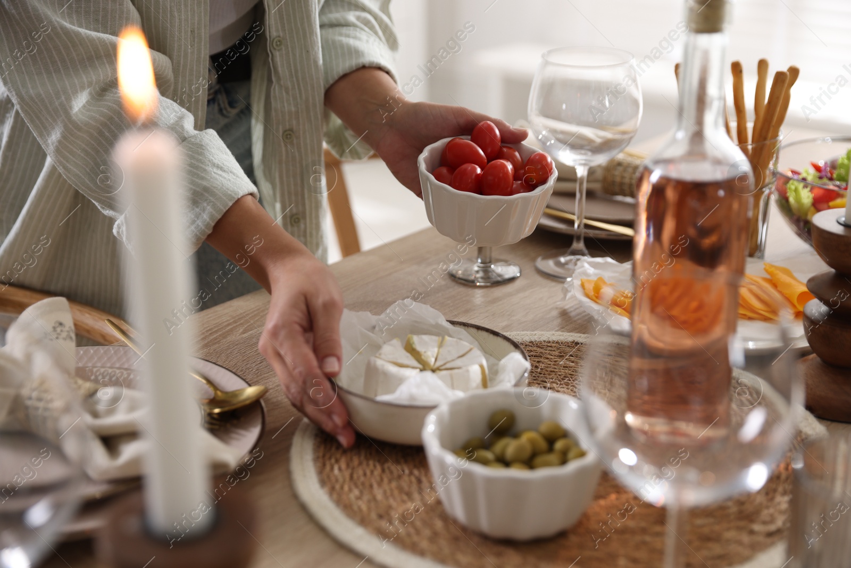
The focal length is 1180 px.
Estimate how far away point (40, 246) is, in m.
1.28
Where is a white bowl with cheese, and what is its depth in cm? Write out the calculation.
Pixel: (415, 414)
Opposite edges: (355, 430), (515, 342)
Size in pixels = √((515 - 355)² + (430 - 342)²) = 183 px
Physical size ≈ 13.9 cm
Distance from the camera = focal length · physical size / size in pixels = 1180 · 13.9 / 183 = 89.6 cm
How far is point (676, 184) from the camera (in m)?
0.83
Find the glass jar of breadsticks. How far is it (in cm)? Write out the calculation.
Pixel: (761, 139)
Opposite edges: (757, 256), (764, 59)
Size in pixels = √((764 - 757)² + (256 - 59)²) = 197 px
Physical size ≈ 20.7 cm
Distance from the camera = focal length · physical size / size in pixels = 1180 · 20.7 / 197 = 124.0 cm
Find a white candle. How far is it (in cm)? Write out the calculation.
Pixel: (151, 308)
Opposite edges: (138, 32), (182, 533)
Size in pixels = √((182 - 138)² + (533 - 32)²) = 503 px
Physical size ≈ 25.7 cm
Distance from the camera = focal length · physical size / size in pixels = 1180 · 25.7 / 503 = 60.3 cm
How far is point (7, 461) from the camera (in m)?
0.72
